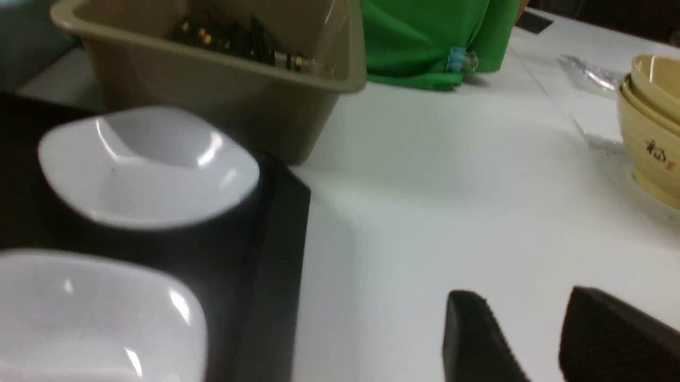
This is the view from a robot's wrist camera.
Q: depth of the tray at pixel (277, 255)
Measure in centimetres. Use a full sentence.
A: The estimated depth of the tray at pixel (277, 255) from the camera is 31.5 cm.
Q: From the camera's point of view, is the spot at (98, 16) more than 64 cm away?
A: No.
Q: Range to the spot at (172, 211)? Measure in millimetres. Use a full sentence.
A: The distance from the camera to the spot at (172, 211) is 341 mm.
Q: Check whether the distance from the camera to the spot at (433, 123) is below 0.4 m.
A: No.
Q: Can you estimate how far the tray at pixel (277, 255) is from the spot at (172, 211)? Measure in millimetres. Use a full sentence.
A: As the crow flies, the spot at (172, 211) to the tray at pixel (277, 255) is 86 mm.
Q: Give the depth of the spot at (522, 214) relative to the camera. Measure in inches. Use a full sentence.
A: The z-distance from the camera to the spot at (522, 214) is 18.3 in.
